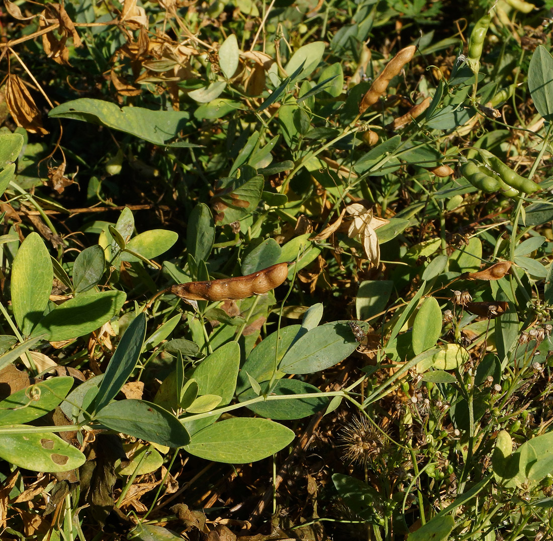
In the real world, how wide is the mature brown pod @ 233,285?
0.6 cm

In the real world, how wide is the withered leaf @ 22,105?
1.0 cm

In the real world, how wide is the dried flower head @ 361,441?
1.5 cm

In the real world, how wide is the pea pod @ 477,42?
0.6 cm

